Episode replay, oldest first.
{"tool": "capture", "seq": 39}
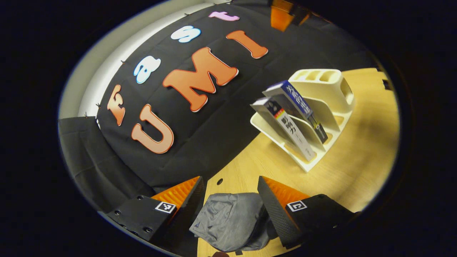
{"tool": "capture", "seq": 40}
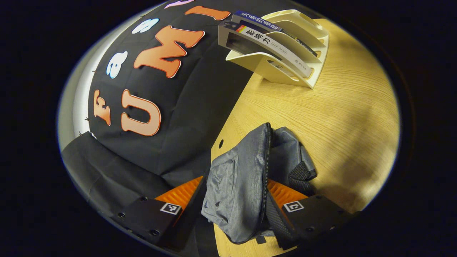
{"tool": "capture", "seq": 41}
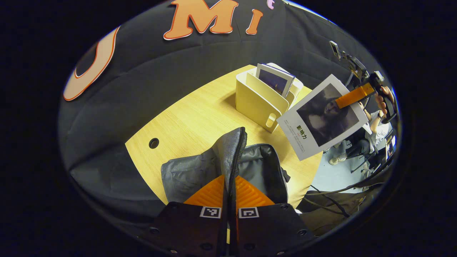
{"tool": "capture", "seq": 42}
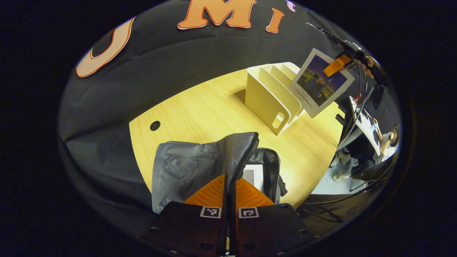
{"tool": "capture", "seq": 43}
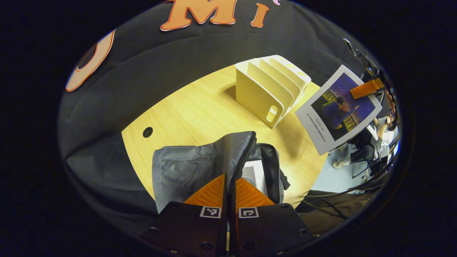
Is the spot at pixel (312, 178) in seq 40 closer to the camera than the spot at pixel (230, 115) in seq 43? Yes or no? yes
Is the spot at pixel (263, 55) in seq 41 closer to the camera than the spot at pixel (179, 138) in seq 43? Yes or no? no
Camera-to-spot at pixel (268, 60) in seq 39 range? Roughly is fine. roughly 59 centimetres
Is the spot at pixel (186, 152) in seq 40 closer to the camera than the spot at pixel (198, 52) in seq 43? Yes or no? no
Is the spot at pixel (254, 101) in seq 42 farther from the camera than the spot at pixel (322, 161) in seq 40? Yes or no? yes
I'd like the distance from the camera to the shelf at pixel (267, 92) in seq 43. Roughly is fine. roughly 33 centimetres
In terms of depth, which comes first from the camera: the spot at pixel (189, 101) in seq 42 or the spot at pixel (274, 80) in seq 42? the spot at pixel (274, 80) in seq 42
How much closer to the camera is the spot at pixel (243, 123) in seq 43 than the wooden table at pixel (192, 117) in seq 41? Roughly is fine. 8 centimetres
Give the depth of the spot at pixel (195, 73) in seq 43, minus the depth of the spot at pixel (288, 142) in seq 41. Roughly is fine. 11 centimetres
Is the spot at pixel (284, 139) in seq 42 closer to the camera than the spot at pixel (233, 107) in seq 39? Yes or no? yes
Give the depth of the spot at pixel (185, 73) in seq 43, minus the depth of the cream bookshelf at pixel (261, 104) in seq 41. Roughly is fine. 10 centimetres
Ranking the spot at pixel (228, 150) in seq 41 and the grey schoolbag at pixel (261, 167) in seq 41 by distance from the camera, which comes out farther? the grey schoolbag at pixel (261, 167) in seq 41
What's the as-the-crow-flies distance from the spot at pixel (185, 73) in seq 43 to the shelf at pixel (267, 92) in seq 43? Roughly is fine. roughly 45 centimetres
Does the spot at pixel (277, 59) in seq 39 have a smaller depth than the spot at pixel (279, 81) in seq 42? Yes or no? no
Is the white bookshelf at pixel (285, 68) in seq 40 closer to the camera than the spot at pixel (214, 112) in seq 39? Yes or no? yes
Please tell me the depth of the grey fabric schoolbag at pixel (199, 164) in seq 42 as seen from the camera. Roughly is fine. roughly 35 centimetres
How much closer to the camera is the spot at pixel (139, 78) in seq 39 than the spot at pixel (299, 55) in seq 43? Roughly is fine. 14 centimetres
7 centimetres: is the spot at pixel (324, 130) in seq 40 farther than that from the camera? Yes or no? yes
